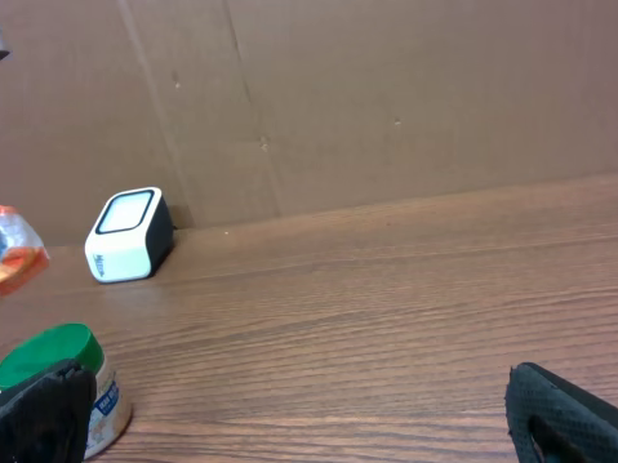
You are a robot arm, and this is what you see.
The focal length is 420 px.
Judging by the image, how wide do you think the white barcode scanner at <129, 243> is?
a: 6.3 cm
b: 11.8 cm
c: 22.2 cm
Answer: b
